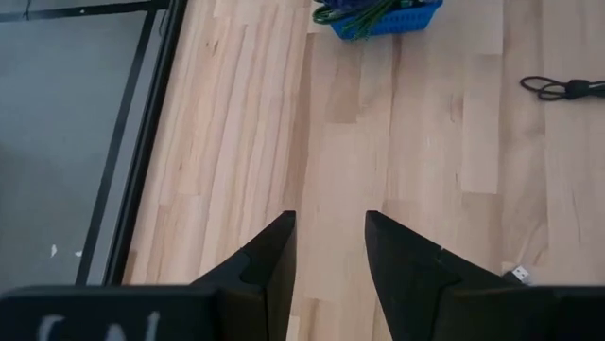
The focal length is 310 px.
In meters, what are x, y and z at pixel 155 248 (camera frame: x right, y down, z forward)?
(-0.230, 0.116, 0.468)

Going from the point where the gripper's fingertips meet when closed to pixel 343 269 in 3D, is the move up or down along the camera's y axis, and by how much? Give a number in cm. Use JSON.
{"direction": "down", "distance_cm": 10.4}

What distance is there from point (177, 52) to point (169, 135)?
0.16m

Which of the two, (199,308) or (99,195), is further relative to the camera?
(99,195)

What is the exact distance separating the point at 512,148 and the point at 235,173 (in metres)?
0.37

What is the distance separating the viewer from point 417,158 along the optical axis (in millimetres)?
400

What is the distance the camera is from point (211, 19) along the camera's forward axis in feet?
1.79

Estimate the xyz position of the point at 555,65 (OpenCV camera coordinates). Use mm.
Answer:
(316, -135, 382)

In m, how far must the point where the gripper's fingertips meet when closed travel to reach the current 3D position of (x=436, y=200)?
0.31

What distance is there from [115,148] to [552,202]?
1826 mm

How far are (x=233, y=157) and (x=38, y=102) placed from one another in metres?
2.10

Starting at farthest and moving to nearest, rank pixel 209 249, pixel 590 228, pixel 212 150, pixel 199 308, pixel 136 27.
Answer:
pixel 136 27 > pixel 212 150 > pixel 209 249 > pixel 590 228 > pixel 199 308

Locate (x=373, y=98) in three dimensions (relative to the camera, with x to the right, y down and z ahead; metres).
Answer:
(0.098, -0.106, 0.434)

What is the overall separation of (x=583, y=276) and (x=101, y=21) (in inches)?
96.19

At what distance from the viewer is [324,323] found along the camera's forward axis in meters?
0.38

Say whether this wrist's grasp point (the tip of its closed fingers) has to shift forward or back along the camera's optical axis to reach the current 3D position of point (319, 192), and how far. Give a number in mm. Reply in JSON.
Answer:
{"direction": "forward", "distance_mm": 314}

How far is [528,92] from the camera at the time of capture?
0.38 meters

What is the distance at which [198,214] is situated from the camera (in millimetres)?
463

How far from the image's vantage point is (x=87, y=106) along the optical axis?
1.75 m

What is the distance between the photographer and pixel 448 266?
0.07 metres

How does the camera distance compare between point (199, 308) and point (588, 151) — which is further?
point (588, 151)

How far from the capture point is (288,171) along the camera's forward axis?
17.38 inches

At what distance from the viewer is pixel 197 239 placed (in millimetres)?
454

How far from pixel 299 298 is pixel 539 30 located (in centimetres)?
47.0

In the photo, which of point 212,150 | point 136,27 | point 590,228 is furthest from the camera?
point 136,27

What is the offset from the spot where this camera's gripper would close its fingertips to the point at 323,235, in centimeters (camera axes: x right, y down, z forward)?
(1.5, 6.4, 29.9)

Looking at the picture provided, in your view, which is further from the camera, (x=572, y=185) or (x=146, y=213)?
(x=146, y=213)
